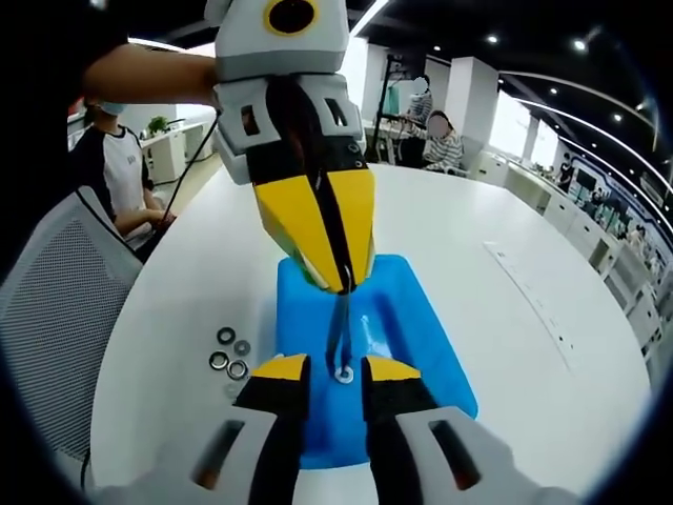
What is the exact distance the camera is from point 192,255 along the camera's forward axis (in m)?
0.263

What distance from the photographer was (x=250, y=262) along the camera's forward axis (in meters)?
0.266

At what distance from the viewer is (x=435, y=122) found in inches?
67.24

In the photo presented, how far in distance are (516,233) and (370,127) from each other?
181.9 centimetres

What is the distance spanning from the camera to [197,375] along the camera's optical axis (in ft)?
0.476

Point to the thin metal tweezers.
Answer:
(338, 321)

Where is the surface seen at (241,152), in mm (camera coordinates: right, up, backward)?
(-42, 46, -82)

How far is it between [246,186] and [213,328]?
1.193 feet

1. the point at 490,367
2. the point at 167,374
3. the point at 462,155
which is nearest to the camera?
the point at 167,374

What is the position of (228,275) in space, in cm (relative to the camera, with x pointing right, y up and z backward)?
(-13.1, -2.1, -24.4)

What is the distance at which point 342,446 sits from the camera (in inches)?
4.63

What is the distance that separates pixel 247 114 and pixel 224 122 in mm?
13

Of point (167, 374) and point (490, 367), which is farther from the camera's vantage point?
point (490, 367)

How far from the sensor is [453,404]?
0.116 metres

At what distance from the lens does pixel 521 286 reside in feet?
0.900

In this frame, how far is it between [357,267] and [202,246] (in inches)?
11.15

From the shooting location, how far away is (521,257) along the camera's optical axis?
34.6 cm

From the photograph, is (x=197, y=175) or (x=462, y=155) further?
(x=197, y=175)
